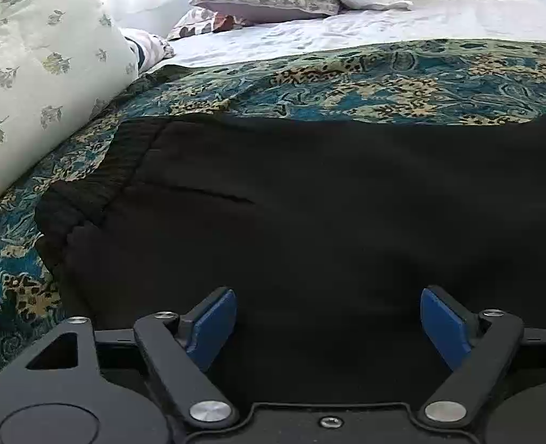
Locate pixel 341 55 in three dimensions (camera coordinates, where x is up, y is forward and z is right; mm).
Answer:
(238, 532, 94)

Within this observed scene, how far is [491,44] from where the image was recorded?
44.5 centimetres

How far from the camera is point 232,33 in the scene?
3.311 feet

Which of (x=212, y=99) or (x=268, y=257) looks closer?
(x=268, y=257)

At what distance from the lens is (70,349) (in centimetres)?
8.8

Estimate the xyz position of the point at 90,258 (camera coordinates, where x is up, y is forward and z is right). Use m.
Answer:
(-0.022, 0.211, -0.104)

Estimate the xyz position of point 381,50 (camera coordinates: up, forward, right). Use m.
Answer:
(0.239, 0.506, 0.146)

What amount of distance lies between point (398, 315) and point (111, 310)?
13.3 cm

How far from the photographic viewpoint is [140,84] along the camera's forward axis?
0.64 m

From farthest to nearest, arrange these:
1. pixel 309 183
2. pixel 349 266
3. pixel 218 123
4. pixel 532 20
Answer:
pixel 532 20 > pixel 218 123 > pixel 309 183 > pixel 349 266

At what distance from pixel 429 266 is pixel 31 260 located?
284 mm

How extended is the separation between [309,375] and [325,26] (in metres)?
0.81

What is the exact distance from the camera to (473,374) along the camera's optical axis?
67 millimetres

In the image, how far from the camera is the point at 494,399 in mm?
62

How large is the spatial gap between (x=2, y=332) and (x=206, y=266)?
5.95 inches

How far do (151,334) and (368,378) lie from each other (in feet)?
0.27

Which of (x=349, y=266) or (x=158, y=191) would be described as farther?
(x=158, y=191)

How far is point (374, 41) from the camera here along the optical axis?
1.942 feet

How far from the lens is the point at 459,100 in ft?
1.07

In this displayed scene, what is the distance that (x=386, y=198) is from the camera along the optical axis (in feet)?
0.67

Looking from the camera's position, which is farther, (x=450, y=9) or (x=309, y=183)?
(x=450, y=9)

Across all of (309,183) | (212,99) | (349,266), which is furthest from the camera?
(212,99)

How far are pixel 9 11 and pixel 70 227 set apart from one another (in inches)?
21.00
